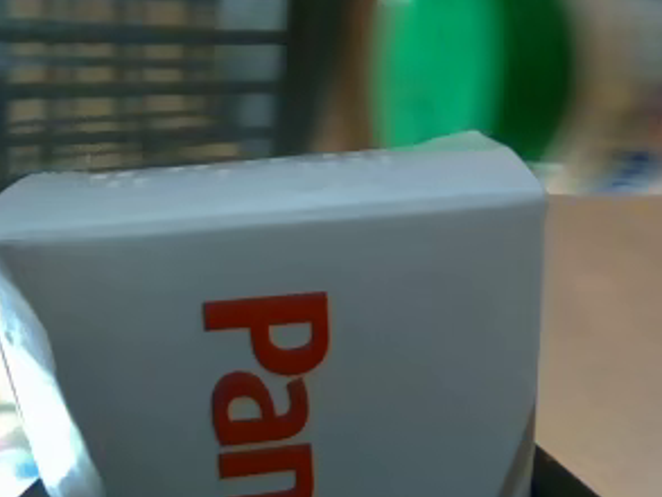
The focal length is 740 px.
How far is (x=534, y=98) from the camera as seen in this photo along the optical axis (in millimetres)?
165

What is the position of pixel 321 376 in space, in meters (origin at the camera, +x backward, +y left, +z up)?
(-0.070, 0.001, -0.012)

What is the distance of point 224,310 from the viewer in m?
0.066

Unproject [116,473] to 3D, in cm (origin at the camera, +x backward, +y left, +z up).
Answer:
(-7.1, 2.1, -2.2)

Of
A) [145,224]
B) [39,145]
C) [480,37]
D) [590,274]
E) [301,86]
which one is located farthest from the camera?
[301,86]

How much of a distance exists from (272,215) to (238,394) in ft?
0.058

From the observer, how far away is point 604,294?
0.258 m

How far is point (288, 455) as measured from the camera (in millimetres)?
72

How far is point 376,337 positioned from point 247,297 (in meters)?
0.013

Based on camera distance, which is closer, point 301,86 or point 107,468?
point 107,468

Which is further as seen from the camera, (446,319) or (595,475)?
(595,475)

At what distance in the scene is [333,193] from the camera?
68 millimetres

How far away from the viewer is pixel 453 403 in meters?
0.073

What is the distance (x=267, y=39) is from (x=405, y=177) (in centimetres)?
45.0

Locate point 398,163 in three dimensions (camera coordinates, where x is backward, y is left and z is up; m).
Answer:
(-0.075, -0.007, 0.009)

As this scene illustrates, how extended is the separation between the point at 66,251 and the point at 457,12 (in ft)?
0.444

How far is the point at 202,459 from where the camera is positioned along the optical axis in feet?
0.234

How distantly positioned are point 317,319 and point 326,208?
0.034 feet

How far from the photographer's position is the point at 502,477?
7.7 cm

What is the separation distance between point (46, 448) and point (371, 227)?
0.127 ft

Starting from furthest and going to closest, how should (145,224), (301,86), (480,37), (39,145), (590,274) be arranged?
1. (301,86)
2. (39,145)
3. (590,274)
4. (480,37)
5. (145,224)

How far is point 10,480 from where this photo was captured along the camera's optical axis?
1.228 m
